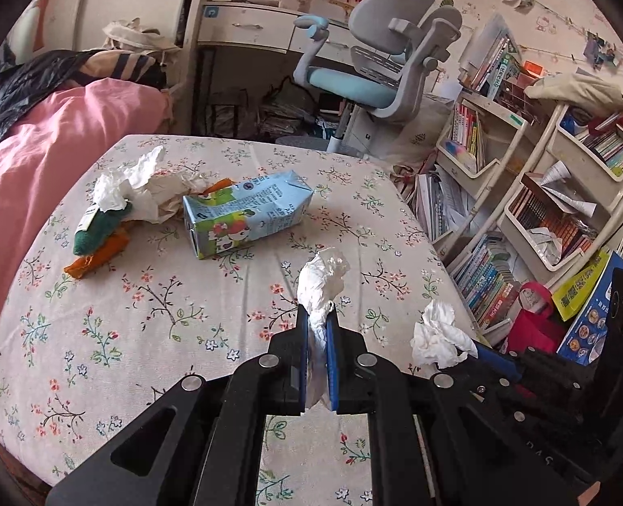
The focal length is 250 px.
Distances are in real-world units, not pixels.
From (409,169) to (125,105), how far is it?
1.02m

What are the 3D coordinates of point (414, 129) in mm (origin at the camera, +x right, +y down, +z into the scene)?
(403, -481, 831)

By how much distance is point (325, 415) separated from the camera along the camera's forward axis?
0.15 m

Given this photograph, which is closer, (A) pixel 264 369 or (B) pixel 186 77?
(A) pixel 264 369

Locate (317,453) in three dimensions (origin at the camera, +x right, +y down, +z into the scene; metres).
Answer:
(0.004, 0.133, 0.126)

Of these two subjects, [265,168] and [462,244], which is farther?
[462,244]

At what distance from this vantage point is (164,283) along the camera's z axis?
0.606 ft

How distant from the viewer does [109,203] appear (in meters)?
0.15

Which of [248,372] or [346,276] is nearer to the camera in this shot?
[248,372]

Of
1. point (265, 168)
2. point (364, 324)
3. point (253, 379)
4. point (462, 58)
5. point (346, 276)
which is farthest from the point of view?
point (462, 58)

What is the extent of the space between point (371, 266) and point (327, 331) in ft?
0.57

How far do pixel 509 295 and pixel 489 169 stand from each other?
0.42 metres

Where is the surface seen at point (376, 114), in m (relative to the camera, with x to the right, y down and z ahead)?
(0.200, -0.428, 0.668)

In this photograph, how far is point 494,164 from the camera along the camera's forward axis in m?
0.61

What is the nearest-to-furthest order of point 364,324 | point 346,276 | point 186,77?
1. point 364,324
2. point 346,276
3. point 186,77

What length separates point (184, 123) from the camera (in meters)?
1.02

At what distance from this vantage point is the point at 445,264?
86.7 centimetres

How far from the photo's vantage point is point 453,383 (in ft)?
0.21

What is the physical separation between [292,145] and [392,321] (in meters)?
0.96

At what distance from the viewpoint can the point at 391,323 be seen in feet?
0.71

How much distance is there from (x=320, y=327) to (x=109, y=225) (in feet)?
0.62

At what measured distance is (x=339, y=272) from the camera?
13.5cm

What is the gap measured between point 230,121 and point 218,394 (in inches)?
56.66
